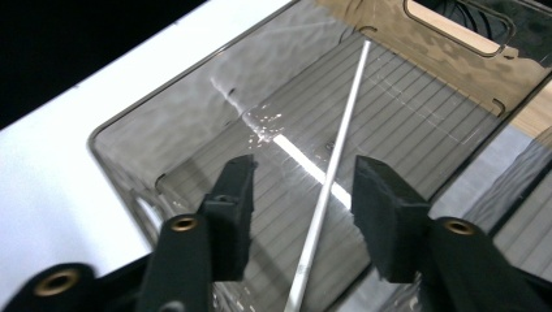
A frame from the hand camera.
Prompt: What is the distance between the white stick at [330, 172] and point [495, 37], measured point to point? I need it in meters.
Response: That's roughly 0.151 m.

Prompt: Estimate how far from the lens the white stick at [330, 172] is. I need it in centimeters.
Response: Close to 21.7 cm.

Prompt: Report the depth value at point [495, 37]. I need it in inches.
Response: Roughly 7.8 in.

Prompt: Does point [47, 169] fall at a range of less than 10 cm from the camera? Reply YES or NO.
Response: NO

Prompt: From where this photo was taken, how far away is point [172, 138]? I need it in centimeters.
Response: That's 21.1 cm.

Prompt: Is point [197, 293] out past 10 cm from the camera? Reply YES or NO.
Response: NO

